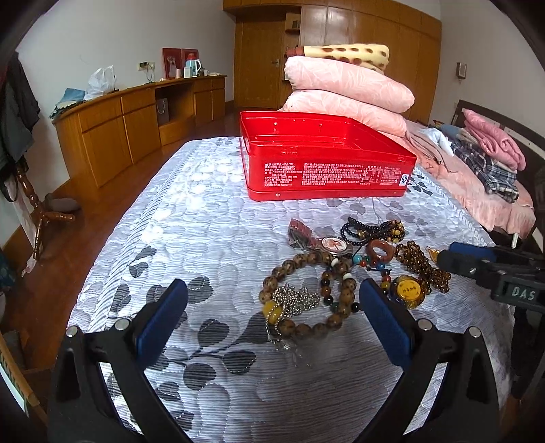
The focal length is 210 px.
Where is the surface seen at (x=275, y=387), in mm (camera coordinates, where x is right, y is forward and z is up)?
(0, 97, -98)

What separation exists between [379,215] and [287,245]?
13.4cm

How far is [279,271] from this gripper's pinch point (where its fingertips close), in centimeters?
2.8

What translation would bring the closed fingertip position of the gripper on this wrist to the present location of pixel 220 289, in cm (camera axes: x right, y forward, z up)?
(-4.1, 2.2, -1.5)

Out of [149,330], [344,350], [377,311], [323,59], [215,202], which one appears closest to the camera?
[149,330]

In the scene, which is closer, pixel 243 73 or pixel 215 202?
pixel 215 202

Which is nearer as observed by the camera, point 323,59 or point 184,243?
point 184,243

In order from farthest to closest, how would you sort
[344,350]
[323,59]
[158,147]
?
[158,147], [323,59], [344,350]

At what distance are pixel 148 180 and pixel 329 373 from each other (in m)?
1.475

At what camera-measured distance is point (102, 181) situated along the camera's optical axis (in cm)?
107.2

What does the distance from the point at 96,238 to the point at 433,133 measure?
1931mm

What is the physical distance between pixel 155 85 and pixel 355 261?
75.42 inches

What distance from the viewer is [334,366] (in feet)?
0.357

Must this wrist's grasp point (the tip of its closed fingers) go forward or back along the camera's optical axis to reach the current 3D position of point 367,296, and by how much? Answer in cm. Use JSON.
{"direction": "back", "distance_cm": 3.3}

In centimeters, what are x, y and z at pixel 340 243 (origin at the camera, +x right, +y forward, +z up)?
(6.3, 19.0, -1.8)

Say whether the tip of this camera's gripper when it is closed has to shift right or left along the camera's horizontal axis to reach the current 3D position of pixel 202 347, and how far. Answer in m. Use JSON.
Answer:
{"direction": "left", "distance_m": 0.046}

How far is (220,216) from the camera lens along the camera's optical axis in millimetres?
221

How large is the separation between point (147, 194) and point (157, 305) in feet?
0.729

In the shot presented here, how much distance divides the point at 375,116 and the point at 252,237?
97.0 cm

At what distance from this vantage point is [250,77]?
10.672 feet

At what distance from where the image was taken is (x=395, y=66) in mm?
2136

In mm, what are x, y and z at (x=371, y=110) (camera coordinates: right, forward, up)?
(469, 822, 548)

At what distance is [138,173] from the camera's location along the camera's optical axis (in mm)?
1268

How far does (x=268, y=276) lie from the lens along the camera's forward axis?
0.154 metres

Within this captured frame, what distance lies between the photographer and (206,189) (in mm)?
260

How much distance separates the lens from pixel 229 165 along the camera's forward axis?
0.319 meters
